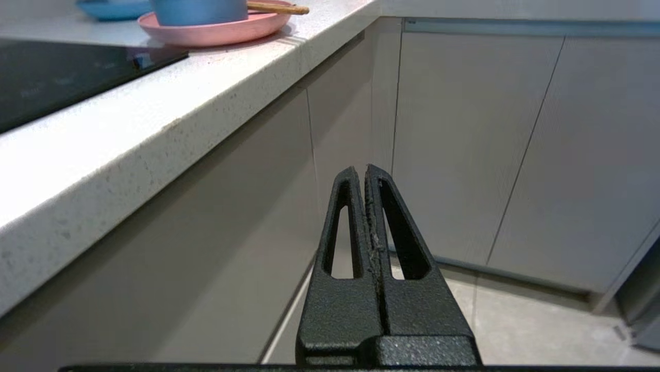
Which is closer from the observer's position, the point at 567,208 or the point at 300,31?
the point at 300,31

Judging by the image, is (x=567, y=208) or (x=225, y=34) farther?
(x=567, y=208)

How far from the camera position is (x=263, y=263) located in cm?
46.8

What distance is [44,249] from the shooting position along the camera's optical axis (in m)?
0.175

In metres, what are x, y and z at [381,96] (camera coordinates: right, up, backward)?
(0.130, 0.230, -0.827)

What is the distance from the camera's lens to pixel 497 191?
0.869m

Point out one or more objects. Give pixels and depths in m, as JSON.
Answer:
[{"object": "grey cabinet fronts", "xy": [464, 144], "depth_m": 0.828}]

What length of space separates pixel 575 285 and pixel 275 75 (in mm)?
1042

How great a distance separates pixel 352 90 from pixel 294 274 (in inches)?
14.78

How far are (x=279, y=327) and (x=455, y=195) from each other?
1.986 ft

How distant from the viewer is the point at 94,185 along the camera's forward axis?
196 mm

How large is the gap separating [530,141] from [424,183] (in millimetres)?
275

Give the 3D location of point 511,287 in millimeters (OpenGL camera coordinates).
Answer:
(566, -299, -1034)

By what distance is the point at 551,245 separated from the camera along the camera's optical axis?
0.904m

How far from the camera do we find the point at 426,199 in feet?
3.169

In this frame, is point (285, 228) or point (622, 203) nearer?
point (285, 228)

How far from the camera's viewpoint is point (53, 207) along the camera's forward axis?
176mm

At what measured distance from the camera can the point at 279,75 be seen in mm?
365
